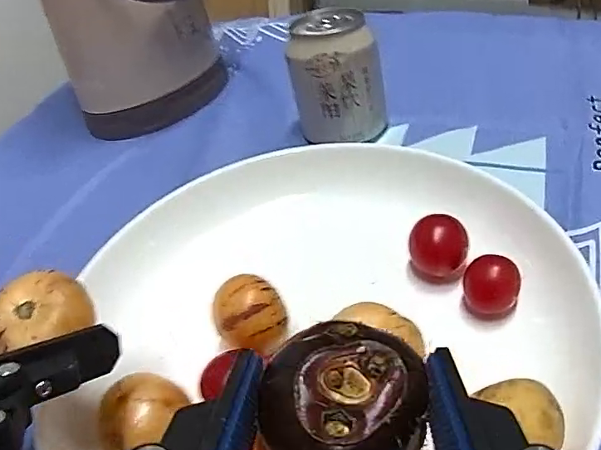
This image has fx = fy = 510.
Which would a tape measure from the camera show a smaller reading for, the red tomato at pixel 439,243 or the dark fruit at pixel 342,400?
the dark fruit

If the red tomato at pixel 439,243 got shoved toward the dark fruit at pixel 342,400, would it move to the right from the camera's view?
no

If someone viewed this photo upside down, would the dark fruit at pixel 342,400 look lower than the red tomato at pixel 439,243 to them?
no

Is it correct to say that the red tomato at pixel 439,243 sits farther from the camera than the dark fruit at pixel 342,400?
yes

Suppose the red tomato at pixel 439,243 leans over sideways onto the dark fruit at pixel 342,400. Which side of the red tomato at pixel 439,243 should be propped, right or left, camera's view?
left

